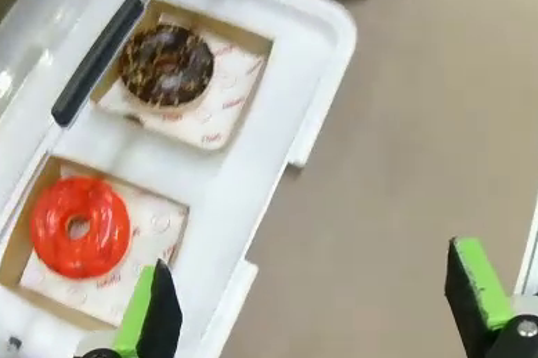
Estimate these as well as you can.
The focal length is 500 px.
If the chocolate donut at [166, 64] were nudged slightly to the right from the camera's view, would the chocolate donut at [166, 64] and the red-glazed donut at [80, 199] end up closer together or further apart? Further apart.
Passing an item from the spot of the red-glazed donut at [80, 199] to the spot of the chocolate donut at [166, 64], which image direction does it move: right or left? Right.
